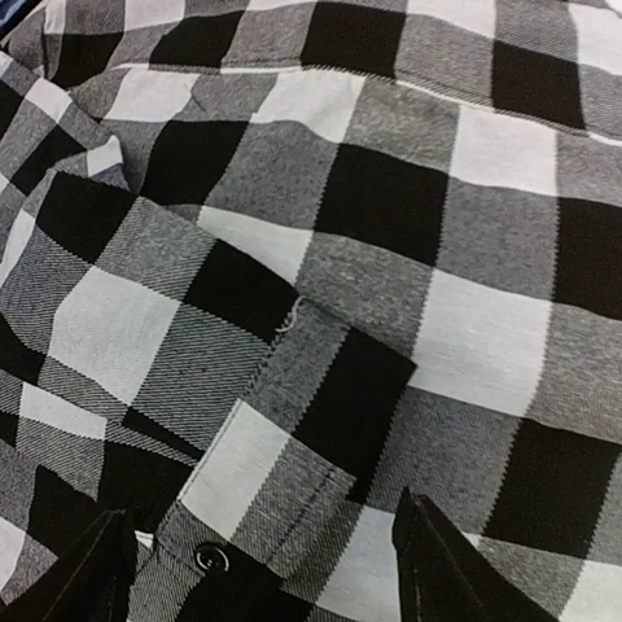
Estimate the left/right move needed to align the gripper with the black-and-white checked shirt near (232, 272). (Unit: inches)
=> Left 0.2 in.
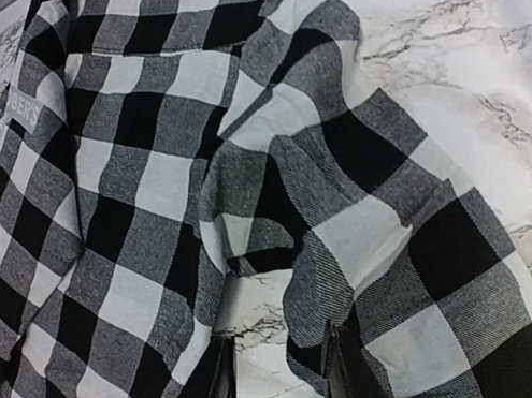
Estimate the left/right move needed to align the gripper with the cloth near (191, 133). (Unit: inches)
=> Left 1.8 in.
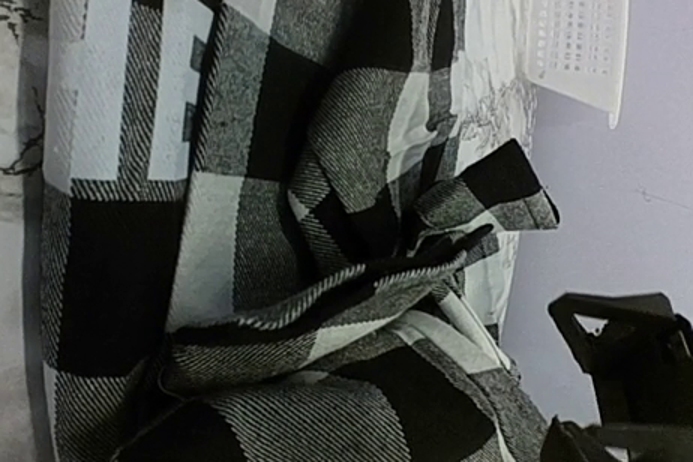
Estimate the left/right move needed to align the gripper with the cloth near (264, 227). (Unit: inches)
=> Left 1.1 in.
